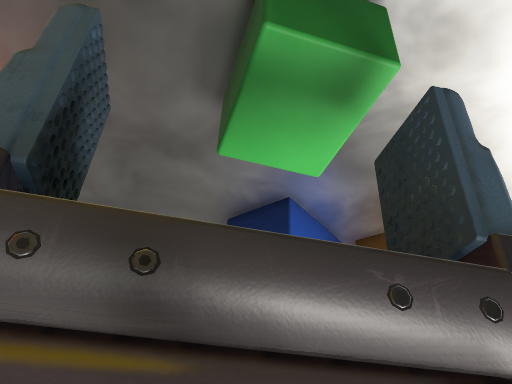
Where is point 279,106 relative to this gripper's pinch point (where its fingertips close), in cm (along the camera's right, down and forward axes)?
(0.8, -0.6, 4.1)

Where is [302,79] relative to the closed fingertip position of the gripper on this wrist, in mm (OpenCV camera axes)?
(16, -14, 29)

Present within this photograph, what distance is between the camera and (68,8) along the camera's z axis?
0.101m

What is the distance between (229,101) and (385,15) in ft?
0.247

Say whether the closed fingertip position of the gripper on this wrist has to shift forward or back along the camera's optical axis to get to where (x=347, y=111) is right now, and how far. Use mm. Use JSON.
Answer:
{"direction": "forward", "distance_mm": 41}

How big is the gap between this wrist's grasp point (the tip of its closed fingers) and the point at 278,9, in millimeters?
40

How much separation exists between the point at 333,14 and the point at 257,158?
0.239 feet

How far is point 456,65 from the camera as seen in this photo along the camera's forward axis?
0.195 m

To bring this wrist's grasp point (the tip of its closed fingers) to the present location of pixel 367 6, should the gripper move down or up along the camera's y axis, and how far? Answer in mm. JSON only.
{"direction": "up", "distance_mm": 47}

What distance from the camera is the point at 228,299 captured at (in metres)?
0.062

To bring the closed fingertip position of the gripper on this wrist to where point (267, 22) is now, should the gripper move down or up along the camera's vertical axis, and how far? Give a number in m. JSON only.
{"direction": "up", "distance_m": 0.029}

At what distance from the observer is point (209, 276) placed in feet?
0.209

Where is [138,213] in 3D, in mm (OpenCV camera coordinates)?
(-20, 4, 67)

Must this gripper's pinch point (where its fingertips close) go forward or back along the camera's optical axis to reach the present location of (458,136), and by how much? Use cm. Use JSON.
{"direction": "back", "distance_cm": 1.9}

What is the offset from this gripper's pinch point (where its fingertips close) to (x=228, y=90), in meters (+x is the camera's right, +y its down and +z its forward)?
(-0.015, -0.021, 0.072)

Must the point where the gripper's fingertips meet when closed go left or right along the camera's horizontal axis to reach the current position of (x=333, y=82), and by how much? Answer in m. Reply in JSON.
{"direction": "right", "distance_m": 0.029}

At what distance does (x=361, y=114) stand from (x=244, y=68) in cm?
5.3

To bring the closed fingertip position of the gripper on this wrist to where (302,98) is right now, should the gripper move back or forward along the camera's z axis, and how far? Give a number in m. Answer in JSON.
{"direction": "forward", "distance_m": 0.037}

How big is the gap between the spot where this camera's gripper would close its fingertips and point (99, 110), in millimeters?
49

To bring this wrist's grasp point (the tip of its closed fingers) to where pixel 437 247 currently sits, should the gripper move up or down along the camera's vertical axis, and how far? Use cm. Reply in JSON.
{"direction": "down", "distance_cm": 4.4}
